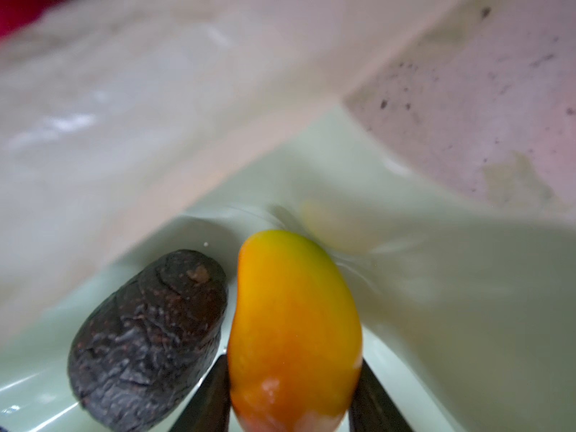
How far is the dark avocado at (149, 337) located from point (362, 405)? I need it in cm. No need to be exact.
Around 7 cm
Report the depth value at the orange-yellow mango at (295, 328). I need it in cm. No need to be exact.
Around 7 cm
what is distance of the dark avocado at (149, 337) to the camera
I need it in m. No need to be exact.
Around 0.09 m
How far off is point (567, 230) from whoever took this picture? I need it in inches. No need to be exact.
Around 3 in
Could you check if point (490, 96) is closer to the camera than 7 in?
Yep
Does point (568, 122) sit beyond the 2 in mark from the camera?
Yep
